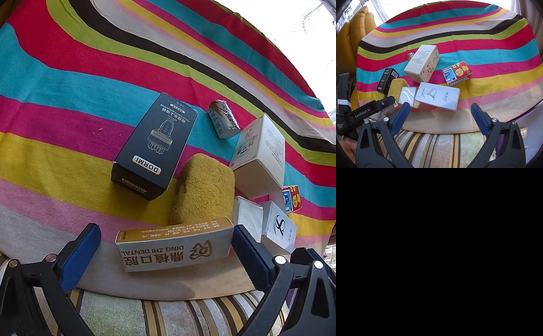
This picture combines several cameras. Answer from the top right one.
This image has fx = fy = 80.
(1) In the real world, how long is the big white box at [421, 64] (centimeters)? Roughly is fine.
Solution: about 11 centimeters
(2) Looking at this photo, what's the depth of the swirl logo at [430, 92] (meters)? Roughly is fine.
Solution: about 0.15 meters
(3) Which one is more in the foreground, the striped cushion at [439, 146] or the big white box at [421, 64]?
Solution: the striped cushion
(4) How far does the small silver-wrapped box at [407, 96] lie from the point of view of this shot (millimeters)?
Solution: about 160 millimeters
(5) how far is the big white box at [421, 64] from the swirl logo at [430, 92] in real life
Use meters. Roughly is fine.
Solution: about 0.06 meters
